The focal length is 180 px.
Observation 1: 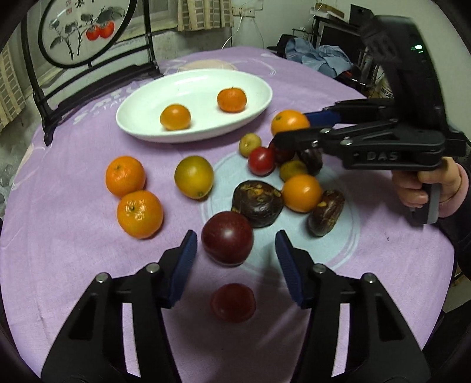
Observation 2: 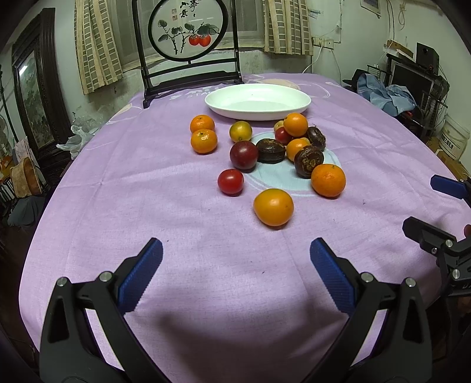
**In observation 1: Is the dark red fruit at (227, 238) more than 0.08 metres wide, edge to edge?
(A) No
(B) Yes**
A

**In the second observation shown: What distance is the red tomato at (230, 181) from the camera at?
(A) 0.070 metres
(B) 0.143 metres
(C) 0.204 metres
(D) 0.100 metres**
C

